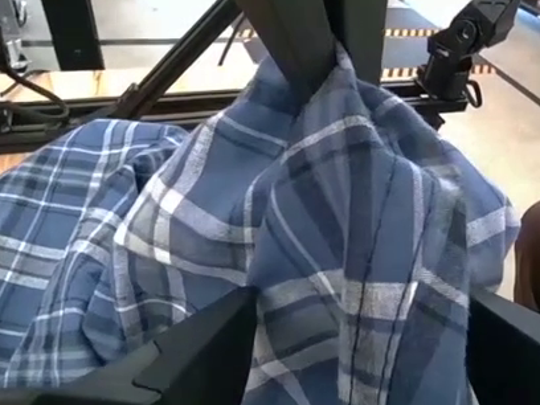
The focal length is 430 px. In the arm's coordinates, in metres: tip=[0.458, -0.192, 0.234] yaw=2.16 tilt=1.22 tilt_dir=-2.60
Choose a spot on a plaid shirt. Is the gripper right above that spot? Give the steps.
Plaid shirt: pixel (344, 250)
Where the gripper would land: (360, 302)
Offset right in the picture ~ -0.008 m
Offset up in the picture ~ -0.005 m, ignoring height (the point only appears above the landing spot because of the viewpoint)
Picture right, in the arm's axes = (cos(yaw), sin(yaw)) = (cos(2.16), sin(2.16)) = (-0.556, 0.831)
Picture up, in the arm's axes = (-sin(yaw), cos(yaw)) = (-0.831, -0.556)
Move = offset right * picture right + offset up * picture up = -0.008 * (-0.556, 0.831) + (-0.005) * (-0.831, -0.556) = (0.009, -0.004) m
Target = tip + move = (0.458, -0.192) + (0.009, -0.004) = (0.467, -0.196) m
Distance to move = sqrt(0.009**2 + (-0.004)**2) = 0.010 m
Lined up (within 0.02 m)? 0.010 < 0.02, so yes
